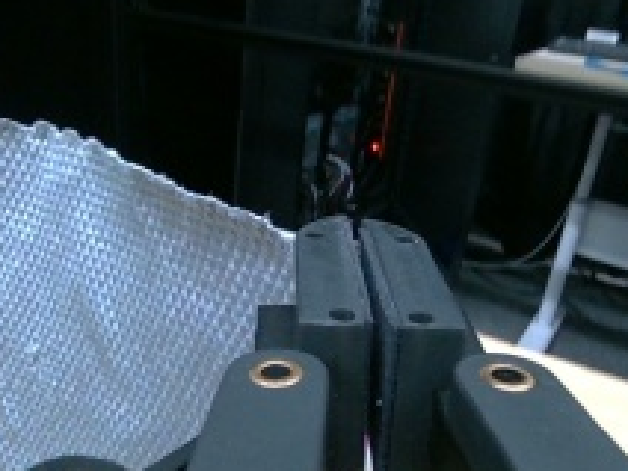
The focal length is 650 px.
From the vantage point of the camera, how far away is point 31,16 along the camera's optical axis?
1.368 meters

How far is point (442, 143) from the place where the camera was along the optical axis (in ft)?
5.959

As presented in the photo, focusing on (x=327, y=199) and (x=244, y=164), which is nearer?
(x=244, y=164)

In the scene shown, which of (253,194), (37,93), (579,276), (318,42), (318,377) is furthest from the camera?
(579,276)

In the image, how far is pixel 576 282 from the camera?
200.7cm

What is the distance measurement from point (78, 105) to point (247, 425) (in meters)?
1.590

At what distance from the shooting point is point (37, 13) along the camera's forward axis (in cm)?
137.5

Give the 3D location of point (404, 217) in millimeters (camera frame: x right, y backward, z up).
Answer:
(294, -2115, 57)

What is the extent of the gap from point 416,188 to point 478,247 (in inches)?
12.98

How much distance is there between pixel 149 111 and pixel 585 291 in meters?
1.371

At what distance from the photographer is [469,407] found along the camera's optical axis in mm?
67

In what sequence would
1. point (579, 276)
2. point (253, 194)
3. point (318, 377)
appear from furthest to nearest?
point (579, 276), point (253, 194), point (318, 377)

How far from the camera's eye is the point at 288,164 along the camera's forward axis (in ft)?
5.545

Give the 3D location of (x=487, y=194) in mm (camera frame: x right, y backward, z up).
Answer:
(557, -2092, 133)

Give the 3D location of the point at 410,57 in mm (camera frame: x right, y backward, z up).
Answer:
(166, -1123, 307)

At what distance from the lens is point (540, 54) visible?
4.274 feet

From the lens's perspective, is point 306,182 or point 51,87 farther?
point 306,182

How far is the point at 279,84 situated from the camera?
158.6 cm

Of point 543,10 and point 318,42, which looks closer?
point 318,42

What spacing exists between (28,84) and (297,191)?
2.312 ft

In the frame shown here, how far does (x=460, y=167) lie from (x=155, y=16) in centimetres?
83.1

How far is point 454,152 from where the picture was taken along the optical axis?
171.5cm

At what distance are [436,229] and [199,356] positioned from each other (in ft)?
5.606
